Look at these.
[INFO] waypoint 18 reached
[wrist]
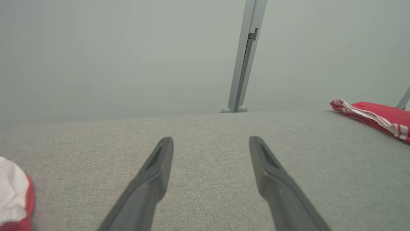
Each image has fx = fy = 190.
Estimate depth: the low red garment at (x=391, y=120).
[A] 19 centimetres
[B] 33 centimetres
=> B
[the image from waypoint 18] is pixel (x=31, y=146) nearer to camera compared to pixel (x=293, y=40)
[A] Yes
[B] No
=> A
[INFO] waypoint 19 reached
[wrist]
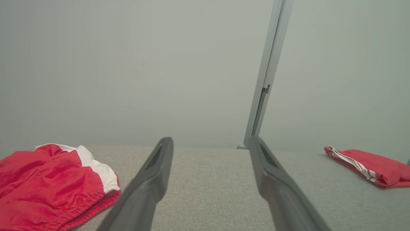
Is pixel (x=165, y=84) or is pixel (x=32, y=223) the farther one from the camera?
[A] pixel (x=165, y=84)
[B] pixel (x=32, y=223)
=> A
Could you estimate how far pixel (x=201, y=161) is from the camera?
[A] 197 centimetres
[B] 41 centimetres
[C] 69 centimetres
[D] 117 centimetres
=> B
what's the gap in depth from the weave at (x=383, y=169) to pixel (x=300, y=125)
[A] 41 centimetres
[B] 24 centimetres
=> A
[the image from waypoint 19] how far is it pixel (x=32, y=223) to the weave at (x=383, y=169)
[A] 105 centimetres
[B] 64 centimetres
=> B
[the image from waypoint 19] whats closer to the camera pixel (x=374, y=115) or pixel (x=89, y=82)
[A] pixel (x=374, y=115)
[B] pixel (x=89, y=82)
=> B
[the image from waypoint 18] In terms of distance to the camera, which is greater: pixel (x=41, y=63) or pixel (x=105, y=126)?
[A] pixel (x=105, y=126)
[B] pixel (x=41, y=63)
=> B
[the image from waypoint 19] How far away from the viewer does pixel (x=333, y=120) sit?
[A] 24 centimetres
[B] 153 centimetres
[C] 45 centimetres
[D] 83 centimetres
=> D
